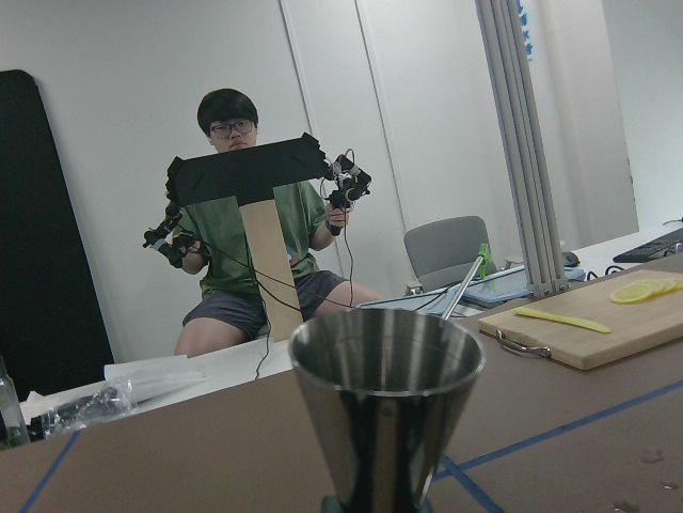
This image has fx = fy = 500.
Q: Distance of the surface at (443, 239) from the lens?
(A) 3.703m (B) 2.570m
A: (B)
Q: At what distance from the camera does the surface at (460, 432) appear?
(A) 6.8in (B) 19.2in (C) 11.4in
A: (B)
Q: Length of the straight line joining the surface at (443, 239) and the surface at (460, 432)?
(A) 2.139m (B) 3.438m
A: (A)
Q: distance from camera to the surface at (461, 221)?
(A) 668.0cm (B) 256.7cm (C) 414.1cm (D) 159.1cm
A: (B)
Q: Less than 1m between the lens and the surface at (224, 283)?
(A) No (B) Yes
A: (A)
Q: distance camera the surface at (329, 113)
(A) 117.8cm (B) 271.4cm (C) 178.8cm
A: (B)
